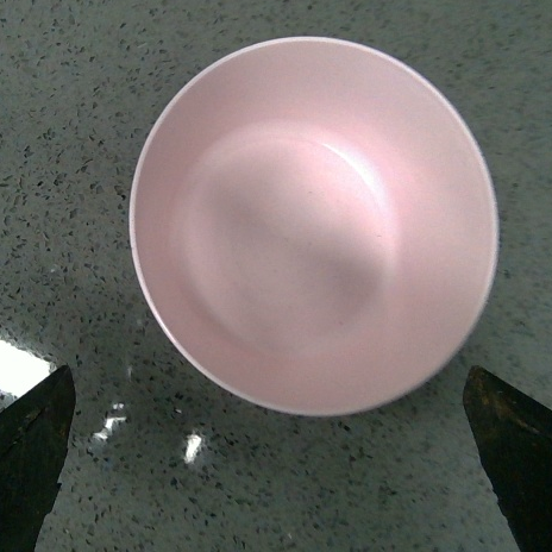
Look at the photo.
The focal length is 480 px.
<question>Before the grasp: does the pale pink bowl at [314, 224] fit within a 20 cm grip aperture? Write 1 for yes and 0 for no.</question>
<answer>1</answer>
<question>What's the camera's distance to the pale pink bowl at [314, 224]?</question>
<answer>about 19.3 cm</answer>
